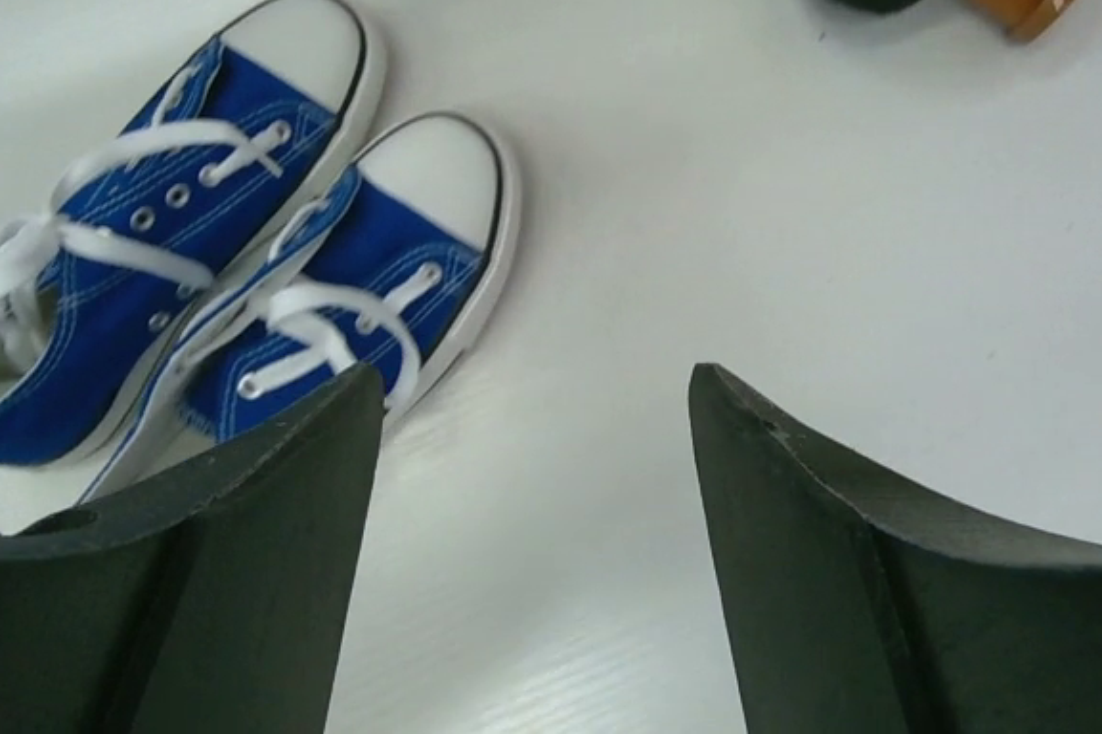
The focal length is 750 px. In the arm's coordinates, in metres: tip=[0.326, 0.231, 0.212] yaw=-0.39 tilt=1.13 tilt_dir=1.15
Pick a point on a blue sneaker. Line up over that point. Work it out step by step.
Blue sneaker: pixel (88, 285)
Spot straight below the gripper: (514, 435)
Offset right in the picture: about -0.161 m
Offset up in the picture: about 0.050 m
Picture right, in the arm's axes = (cos(yaw), sin(yaw)) = (cos(-0.39), sin(-0.39)) = (0.925, -0.380)
Picture up, in the arm's axes = (-sin(yaw), cos(yaw)) = (0.380, 0.925)
Move = offset right * picture right + offset up * picture up = -0.161 * (0.925, -0.380) + 0.050 * (0.380, 0.925) = (-0.130, 0.107) m
Goal = tip + move = (0.326, 0.231) + (-0.130, 0.107) = (0.196, 0.338) m
Distance to move = sqrt((-0.130)^2 + 0.107^2) = 0.168 m
Lined up before the move (within 0.02 m)? 0.168 >= 0.02, so no
